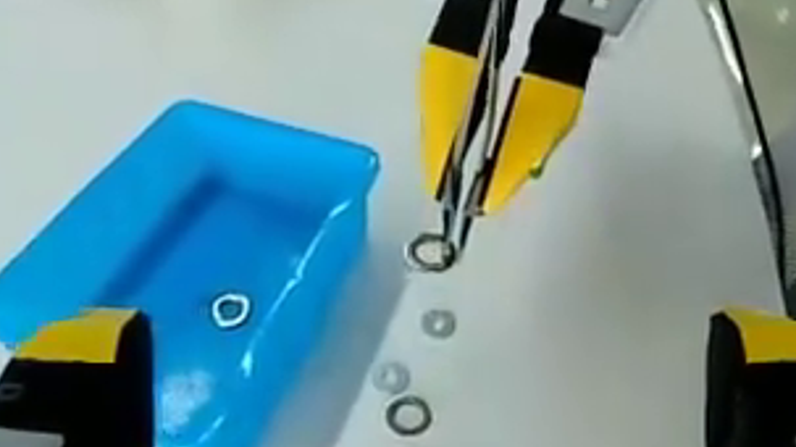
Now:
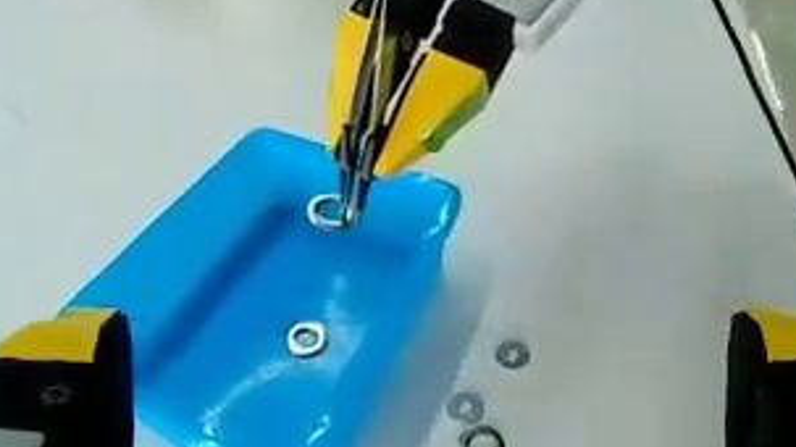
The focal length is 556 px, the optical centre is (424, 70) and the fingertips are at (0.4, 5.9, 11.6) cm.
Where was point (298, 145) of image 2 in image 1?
[225, 118]
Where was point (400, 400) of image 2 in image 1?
[323, 370]
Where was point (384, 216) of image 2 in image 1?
[307, 184]
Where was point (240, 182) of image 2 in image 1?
[164, 156]
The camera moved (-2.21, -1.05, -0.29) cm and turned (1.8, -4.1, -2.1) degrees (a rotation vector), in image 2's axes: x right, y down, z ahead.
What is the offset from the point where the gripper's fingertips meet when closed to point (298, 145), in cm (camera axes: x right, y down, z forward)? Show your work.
In image 1: (225, 118)
Lens distortion: too large to triangulate
Depth by eye: about 28.9 cm
Right of the camera: about -6.7 cm
Down from the camera: about 4.0 cm
From the fingertips = (right, down, depth) - fingertips = (-6.7, 4.0, 28.9) - (0.4, 5.9, 11.6) = (-7.1, -1.9, 17.3) cm
Between the fingers? no
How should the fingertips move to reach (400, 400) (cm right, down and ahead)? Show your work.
In image 1: (323, 370)
Lens distortion: too large to triangulate
Depth by eye: about 21.2 cm
Right of the camera: about -1.1 cm
Down from the camera: about 14.4 cm
From the fingertips = (right, down, depth) - fingertips = (-1.1, 14.4, 21.2) - (0.4, 5.9, 11.6) = (-1.5, 8.5, 9.6) cm
Between the fingers? no
